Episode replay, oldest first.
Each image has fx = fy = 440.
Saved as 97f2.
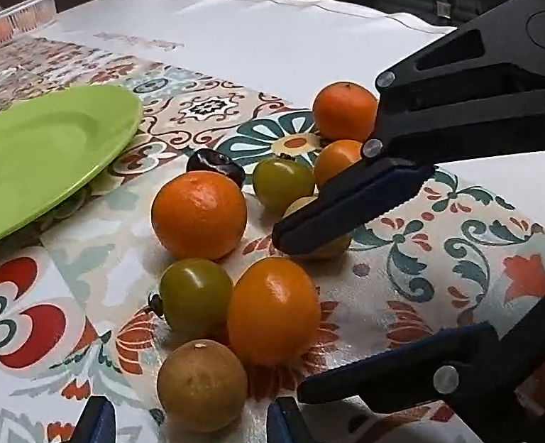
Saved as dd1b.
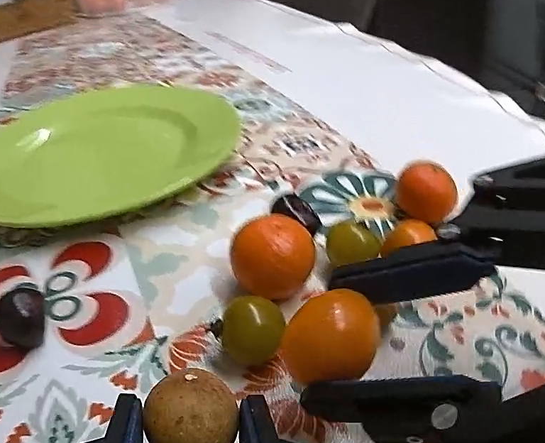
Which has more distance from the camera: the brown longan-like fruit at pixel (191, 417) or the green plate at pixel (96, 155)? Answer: the green plate
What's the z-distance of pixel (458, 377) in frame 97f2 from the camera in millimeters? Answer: 92 millimetres
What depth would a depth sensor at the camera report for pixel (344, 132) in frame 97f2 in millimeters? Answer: 238 millimetres
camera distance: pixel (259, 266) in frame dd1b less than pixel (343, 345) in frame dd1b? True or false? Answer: false
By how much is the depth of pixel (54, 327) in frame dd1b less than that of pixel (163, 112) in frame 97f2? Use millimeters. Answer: 135 millimetres
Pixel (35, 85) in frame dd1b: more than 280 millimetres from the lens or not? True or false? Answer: true
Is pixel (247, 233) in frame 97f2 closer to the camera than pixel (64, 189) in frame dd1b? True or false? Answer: true
